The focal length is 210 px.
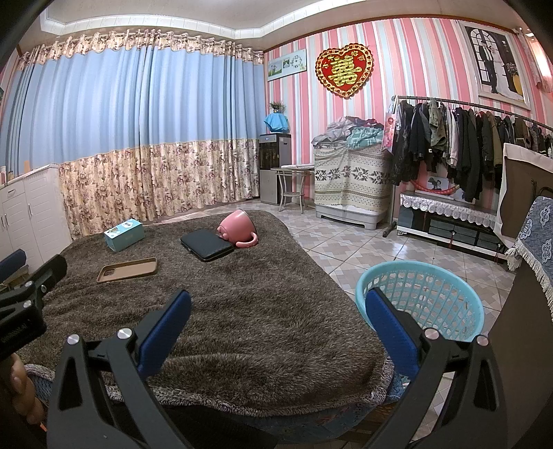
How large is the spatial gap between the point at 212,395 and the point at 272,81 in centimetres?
366.1

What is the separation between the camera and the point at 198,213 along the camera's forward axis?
2.61 metres

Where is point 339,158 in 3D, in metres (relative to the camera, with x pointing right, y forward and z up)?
(0.620, 2.004, 0.687)

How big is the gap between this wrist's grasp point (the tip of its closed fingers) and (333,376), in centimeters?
14.9

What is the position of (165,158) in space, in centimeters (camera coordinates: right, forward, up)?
(-137.3, 224.2, 83.7)

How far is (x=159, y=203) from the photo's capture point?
233.3 cm

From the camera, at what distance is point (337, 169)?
2.06m

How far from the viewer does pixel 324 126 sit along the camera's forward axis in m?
2.52

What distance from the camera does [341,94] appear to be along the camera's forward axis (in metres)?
2.21

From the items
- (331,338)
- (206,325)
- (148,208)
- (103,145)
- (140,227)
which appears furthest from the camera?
(148,208)

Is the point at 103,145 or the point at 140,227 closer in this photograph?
the point at 140,227

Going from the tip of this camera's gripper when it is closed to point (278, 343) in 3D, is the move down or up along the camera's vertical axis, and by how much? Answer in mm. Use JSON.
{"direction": "down", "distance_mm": 105}

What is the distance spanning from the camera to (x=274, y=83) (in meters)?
2.82

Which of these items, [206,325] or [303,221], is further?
[303,221]

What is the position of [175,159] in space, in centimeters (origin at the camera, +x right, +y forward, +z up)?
(-127.8, 234.2, 83.8)

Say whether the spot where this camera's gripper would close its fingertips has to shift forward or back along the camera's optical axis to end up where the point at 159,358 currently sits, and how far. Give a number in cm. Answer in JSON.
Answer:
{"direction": "back", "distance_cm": 6.6}

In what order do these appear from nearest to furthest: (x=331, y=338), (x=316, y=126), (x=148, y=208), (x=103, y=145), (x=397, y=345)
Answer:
(x=397, y=345) < (x=331, y=338) < (x=103, y=145) < (x=148, y=208) < (x=316, y=126)

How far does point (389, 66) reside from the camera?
1.66m

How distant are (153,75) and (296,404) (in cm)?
299.2

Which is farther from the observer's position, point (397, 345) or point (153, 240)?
point (153, 240)

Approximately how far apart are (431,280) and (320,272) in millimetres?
254

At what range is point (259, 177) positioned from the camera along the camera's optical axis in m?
3.23

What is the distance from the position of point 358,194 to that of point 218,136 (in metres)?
1.98

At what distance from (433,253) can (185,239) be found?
1.81m

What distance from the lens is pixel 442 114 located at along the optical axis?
1191 mm

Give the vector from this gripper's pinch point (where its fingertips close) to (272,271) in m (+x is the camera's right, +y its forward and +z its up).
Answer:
(-0.011, 0.259, -0.047)

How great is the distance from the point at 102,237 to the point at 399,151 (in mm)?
2010
